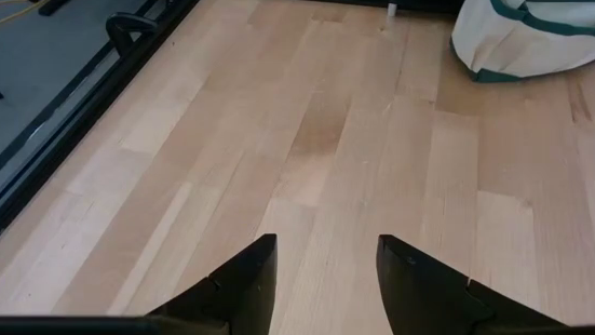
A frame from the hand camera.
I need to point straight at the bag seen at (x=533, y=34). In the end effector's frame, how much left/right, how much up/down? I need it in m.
right 0.236 meters / up 0.083 meters
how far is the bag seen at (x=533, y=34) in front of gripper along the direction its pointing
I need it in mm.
about 292 millimeters
